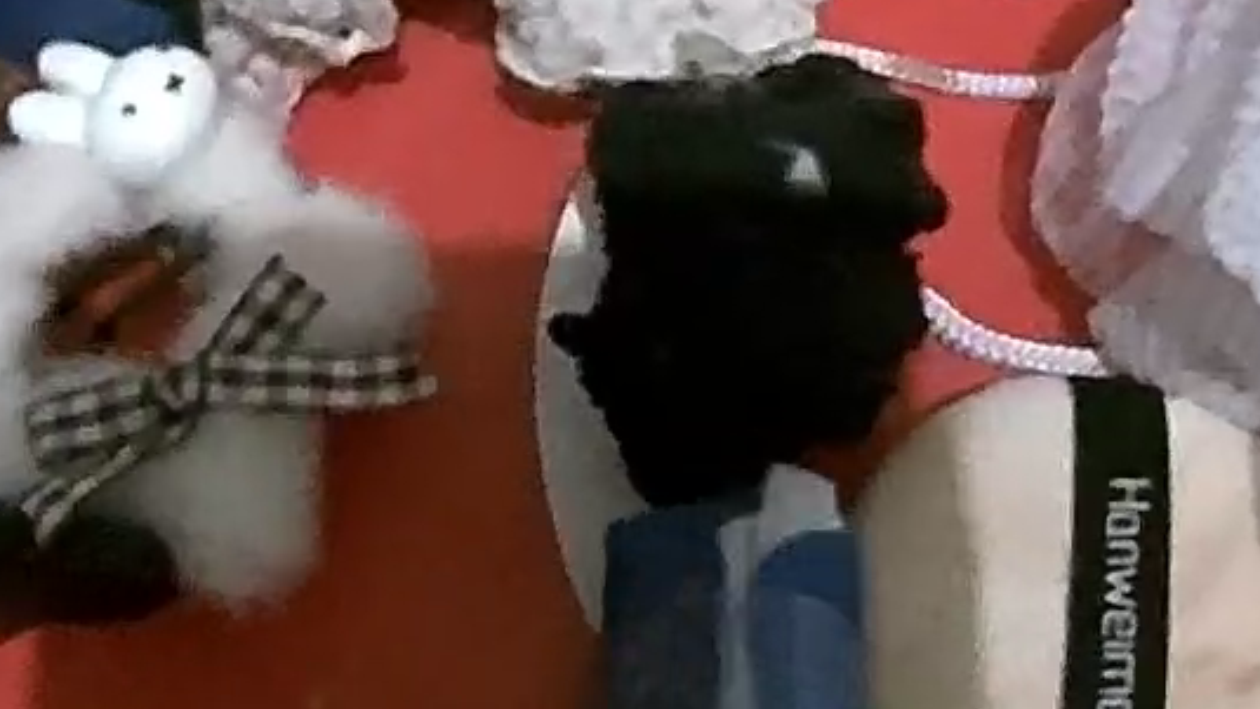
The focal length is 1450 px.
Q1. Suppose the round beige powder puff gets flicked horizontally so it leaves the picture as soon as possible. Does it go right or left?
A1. Right

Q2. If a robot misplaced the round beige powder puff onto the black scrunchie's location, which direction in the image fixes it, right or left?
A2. Right

